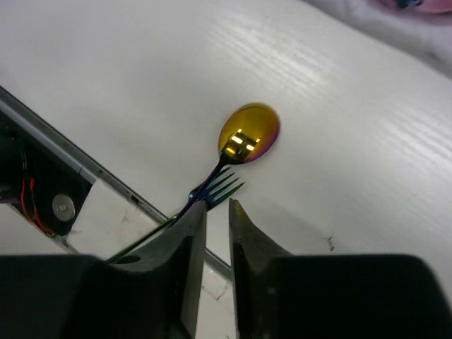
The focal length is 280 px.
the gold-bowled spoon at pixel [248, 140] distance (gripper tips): 8.3cm
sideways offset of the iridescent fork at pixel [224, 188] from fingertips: Right 0.3cm
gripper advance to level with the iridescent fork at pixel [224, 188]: 6.0cm
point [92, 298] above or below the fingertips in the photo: Below
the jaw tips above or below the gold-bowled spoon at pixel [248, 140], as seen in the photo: Below
